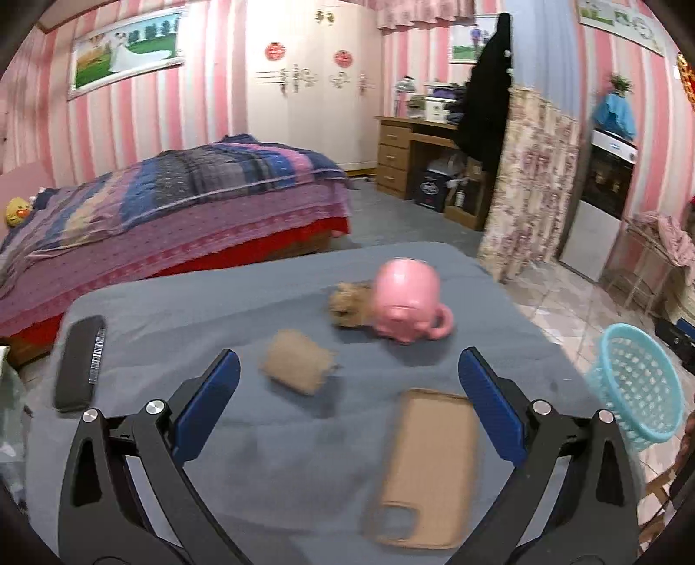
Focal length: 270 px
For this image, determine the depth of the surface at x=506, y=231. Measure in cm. 99.3 cm
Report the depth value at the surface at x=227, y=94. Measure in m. 2.143 m
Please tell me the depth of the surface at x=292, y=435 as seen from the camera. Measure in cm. 19.7 cm
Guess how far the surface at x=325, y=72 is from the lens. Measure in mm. 2087 mm
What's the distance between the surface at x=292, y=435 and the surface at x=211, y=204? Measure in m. 0.954 m
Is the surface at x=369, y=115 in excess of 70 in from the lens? Yes
